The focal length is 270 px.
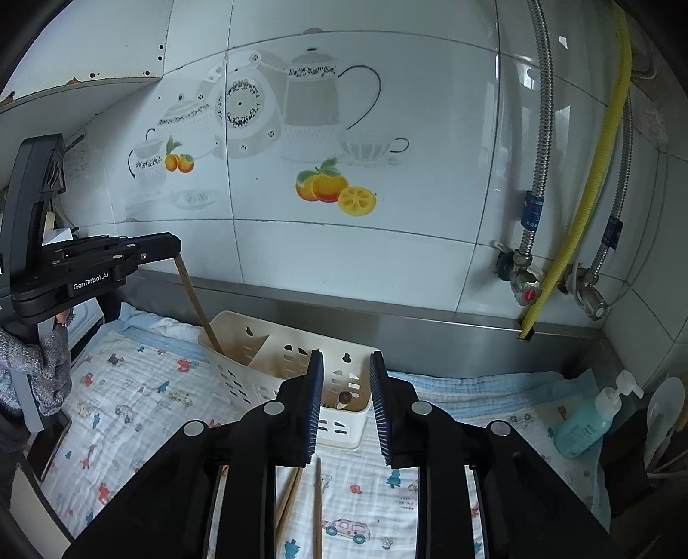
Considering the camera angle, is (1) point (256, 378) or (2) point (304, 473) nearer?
(1) point (256, 378)

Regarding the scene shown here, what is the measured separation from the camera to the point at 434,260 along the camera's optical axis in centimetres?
32.8

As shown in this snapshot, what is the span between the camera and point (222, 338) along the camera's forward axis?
30.2 cm

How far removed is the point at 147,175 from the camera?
1.055ft

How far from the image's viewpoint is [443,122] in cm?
23.2

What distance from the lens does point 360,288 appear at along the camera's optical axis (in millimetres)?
373

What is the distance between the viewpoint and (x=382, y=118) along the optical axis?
0.244 metres

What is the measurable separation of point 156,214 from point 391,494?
0.550 metres

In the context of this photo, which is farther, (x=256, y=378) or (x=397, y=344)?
(x=397, y=344)

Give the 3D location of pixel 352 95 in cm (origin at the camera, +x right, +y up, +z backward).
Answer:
(1.0, 21.8, -23.4)

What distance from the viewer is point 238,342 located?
1.039 feet

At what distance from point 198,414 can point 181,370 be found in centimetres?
10.0

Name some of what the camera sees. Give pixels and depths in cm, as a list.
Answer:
- holder [275, 344]: 29.8 cm
- printed cloth [142, 400]: 31.5 cm

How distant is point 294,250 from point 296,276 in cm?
4.3

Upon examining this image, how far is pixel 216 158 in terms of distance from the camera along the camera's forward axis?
0.297 meters

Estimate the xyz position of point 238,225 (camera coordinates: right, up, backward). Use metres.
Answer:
(-0.151, 0.096, -0.351)

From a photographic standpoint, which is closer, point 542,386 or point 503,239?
point 503,239

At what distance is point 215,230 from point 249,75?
232 millimetres
